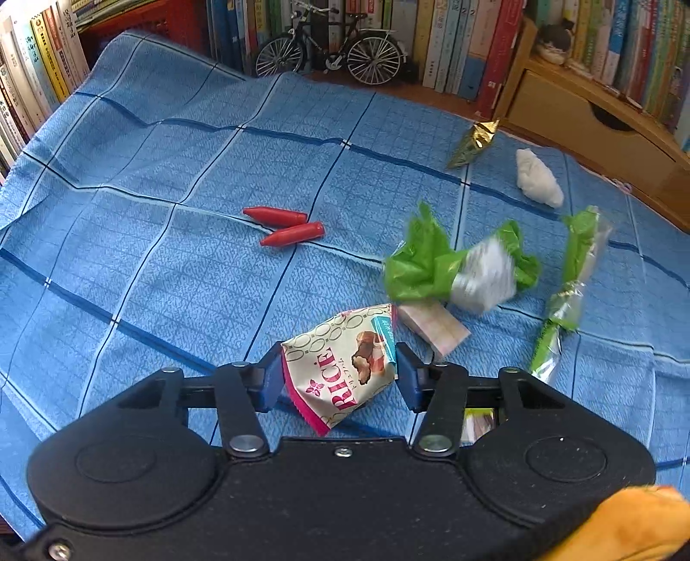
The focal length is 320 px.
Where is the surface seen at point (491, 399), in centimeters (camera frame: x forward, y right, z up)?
(8.6, 4.6, -3.9)

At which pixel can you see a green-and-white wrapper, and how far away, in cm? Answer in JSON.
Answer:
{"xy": [457, 267], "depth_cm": 16.8}

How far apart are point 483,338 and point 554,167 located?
208 millimetres

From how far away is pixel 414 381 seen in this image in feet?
0.329

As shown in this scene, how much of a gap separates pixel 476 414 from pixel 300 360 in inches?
4.04

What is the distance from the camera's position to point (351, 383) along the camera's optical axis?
0.465ft

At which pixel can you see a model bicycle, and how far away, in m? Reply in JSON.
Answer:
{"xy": [330, 58], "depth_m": 0.315}

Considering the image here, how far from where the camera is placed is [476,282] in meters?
0.164

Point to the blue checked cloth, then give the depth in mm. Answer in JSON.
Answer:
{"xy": [172, 267], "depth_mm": 212}

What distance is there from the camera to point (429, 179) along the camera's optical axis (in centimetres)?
25.6

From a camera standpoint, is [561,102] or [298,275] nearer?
[298,275]

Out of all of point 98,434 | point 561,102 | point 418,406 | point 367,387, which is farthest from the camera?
point 561,102

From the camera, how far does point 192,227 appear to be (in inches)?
8.95

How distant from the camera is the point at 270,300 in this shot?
20.4 centimetres

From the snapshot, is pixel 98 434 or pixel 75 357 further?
pixel 75 357

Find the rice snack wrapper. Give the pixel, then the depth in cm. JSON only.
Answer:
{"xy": [334, 381], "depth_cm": 14.2}

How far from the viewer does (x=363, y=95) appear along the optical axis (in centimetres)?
30.6

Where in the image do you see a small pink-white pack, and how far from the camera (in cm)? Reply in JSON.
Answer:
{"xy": [433, 326], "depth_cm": 18.2}

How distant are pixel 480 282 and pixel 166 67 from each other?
40.5 centimetres

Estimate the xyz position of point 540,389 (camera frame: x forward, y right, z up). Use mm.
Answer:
(78, 58, -34)

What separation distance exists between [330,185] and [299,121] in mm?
93

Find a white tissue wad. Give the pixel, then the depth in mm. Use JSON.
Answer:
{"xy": [539, 177], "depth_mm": 236}

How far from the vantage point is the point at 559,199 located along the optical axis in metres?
0.236
